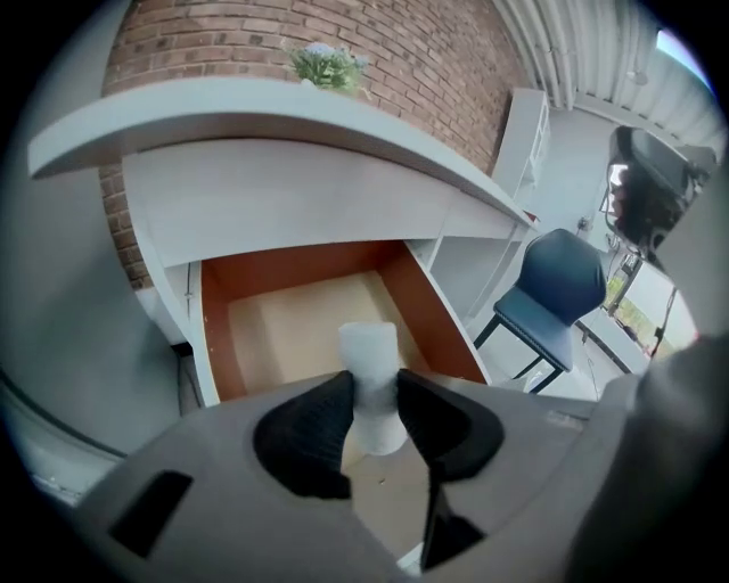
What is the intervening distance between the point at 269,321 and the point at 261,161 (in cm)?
18.2

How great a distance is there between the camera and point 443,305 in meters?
0.222

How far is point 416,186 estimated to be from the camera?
14.3 cm

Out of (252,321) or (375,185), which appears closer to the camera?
(375,185)

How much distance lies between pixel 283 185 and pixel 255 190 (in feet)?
0.053

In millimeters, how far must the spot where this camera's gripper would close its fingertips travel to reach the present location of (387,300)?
193

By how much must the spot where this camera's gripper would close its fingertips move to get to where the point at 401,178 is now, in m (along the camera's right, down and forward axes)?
(0.019, -0.148, 0.019)

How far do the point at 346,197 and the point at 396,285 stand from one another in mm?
190

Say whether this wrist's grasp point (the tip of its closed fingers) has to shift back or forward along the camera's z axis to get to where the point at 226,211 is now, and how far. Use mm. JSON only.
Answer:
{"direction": "back", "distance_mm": 34}

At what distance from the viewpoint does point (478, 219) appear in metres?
0.267

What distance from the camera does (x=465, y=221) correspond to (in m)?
0.241

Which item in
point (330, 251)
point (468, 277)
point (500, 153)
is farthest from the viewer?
point (500, 153)

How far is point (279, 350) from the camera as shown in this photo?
190 mm

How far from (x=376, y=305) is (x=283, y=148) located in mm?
240

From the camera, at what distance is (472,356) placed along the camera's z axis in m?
0.201

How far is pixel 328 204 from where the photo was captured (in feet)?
0.366

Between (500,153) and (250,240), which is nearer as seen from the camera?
(250,240)

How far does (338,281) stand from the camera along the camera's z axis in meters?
0.270

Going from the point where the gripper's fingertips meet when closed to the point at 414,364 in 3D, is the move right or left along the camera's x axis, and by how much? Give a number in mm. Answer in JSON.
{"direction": "right", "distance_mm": 64}

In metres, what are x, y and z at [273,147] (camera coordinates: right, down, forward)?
(-0.051, -0.077, 0.070)

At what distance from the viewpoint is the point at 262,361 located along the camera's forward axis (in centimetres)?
17.6

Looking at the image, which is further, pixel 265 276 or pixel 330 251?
pixel 330 251

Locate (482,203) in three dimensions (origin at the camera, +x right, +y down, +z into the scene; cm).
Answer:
(19.0, -14.6, 24.1)

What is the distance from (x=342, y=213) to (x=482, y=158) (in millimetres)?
1616

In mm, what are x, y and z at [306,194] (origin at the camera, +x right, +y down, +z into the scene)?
(-40, -62, 98)

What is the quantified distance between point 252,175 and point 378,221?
104mm

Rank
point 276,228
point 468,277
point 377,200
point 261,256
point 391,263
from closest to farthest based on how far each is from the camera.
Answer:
point 276,228, point 377,200, point 261,256, point 391,263, point 468,277
